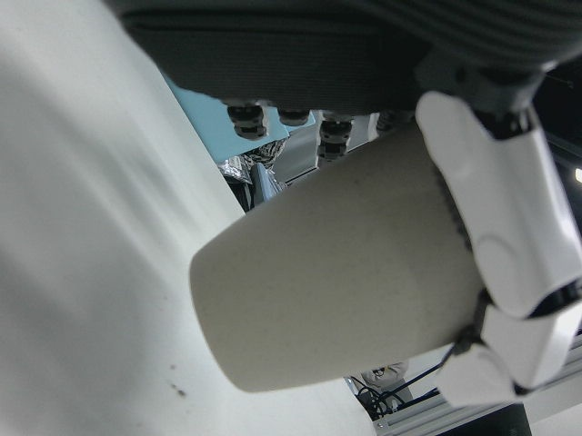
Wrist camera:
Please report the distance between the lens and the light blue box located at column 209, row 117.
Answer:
44.8 centimetres
